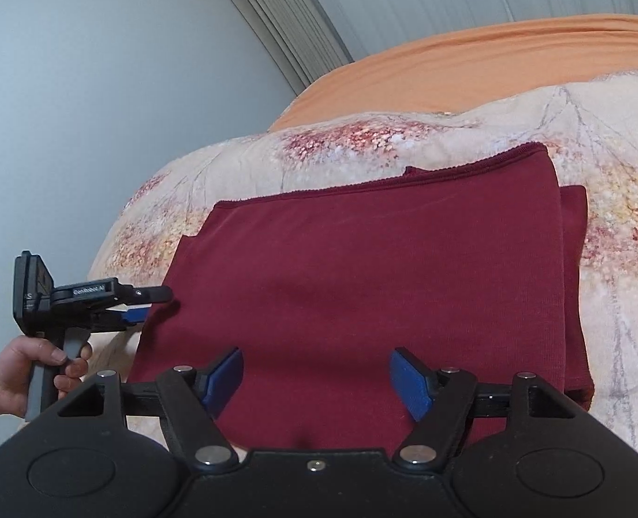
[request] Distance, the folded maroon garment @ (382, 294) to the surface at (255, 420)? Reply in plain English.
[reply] Roughly 13.5 centimetres in a straight line.
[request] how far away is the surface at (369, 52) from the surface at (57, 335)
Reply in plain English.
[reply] Best guess: 234.0 centimetres.
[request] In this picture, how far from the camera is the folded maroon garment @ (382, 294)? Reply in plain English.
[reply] 23.6 centimetres or so.
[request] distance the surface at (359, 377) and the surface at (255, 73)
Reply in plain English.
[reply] Roughly 229.1 centimetres.
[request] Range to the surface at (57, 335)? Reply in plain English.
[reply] Its depth is about 29.4 centimetres.
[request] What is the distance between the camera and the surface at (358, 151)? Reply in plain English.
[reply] It's 36.3 centimetres away.
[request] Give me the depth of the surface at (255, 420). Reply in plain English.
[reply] Estimated at 24.0 centimetres.
